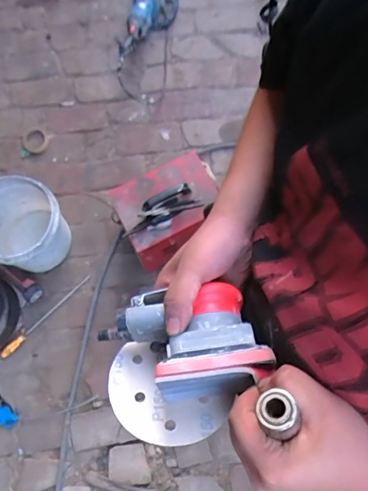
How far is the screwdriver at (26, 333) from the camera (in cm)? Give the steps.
Opposite edges: (1, 358), (87, 275)
Real span across the view ≈ 39.8 cm
Span in the image = sqrt((87 - 1)^2 + (358 - 275)^2) = 120 px
Focal length ≈ 430 px
Depth = focal length * real span / span in the image = 430 * 39.8 / 120 = 142.6 cm
